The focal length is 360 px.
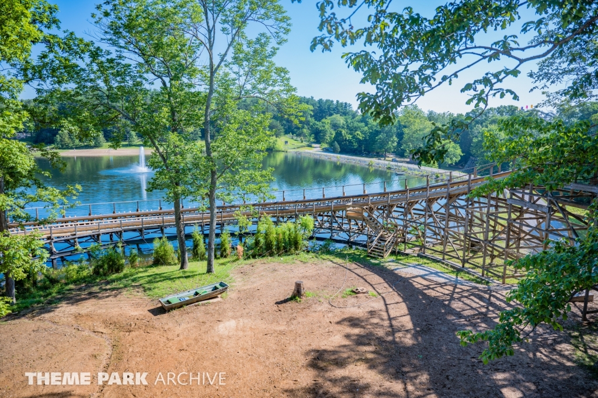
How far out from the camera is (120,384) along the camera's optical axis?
7.27 meters

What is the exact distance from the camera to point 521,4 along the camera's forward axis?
510cm

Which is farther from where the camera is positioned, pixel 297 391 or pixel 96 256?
pixel 96 256

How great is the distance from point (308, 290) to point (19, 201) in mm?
8996

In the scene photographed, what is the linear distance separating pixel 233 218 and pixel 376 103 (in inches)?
753

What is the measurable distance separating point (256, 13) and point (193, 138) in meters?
6.08

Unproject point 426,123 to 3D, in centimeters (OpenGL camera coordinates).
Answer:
(2394, 1413, -6744)

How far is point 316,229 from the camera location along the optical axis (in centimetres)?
2392

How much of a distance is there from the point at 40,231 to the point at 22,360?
13112 mm

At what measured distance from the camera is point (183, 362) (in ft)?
26.4

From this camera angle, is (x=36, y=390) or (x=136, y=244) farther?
(x=136, y=244)

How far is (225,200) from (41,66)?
23.7 ft

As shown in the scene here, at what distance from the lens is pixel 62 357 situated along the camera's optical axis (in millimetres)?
8102

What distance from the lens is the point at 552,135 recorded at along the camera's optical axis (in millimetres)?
7723

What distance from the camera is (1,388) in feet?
23.1

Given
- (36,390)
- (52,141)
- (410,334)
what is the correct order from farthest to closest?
(52,141)
(410,334)
(36,390)

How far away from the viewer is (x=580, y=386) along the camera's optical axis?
274 inches

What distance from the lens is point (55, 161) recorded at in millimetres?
11594

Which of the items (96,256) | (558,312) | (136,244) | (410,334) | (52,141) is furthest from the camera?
(52,141)

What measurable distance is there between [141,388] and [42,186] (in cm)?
740

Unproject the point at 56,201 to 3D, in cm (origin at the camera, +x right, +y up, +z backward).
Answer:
(-732, -7, -1084)

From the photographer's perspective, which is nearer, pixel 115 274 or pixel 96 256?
pixel 115 274

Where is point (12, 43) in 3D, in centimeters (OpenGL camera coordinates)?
(-696, 378, -873)
